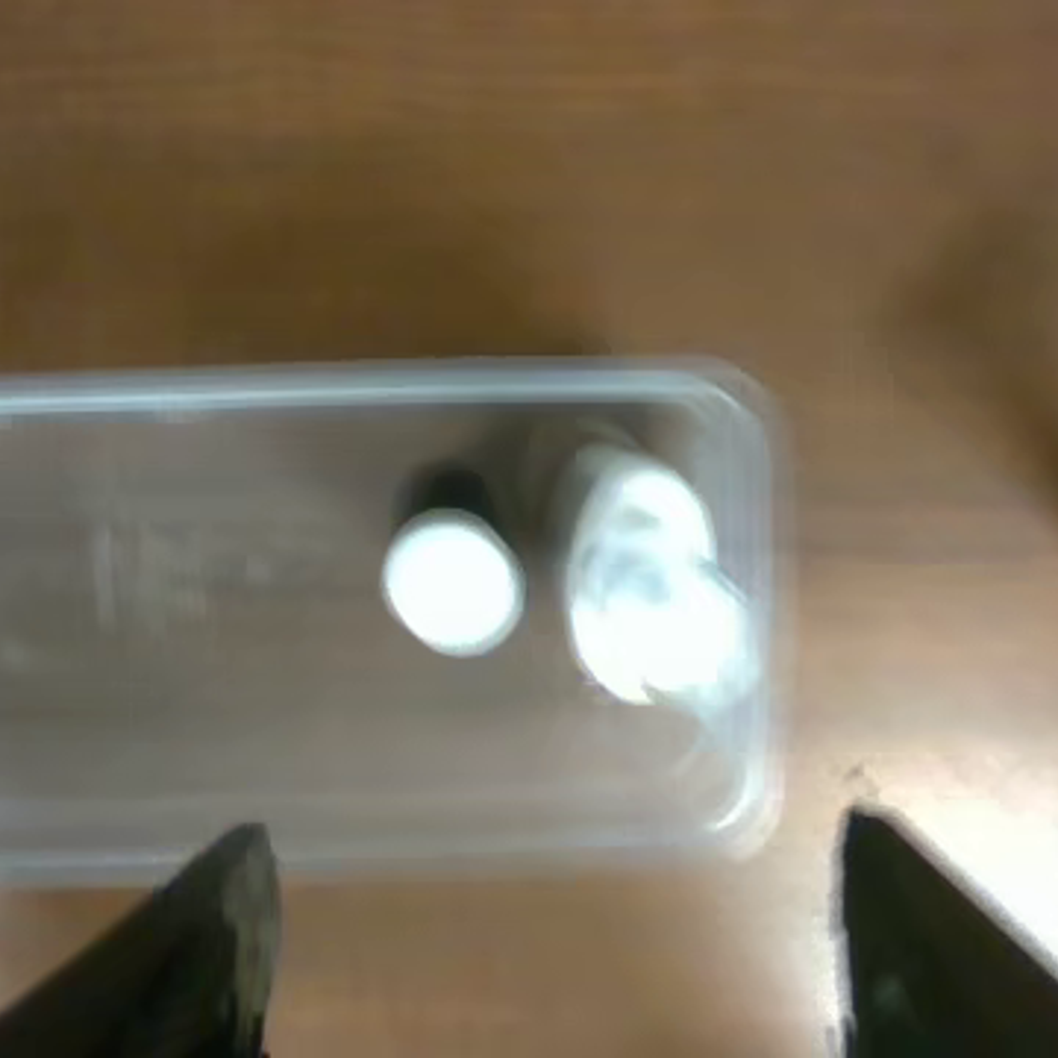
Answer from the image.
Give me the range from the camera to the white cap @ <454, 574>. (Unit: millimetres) approx. 236 mm
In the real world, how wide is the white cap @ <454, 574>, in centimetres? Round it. approx. 4 cm
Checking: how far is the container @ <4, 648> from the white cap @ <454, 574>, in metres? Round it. approx. 0.21 m
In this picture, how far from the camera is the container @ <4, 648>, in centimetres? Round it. approx. 35 cm
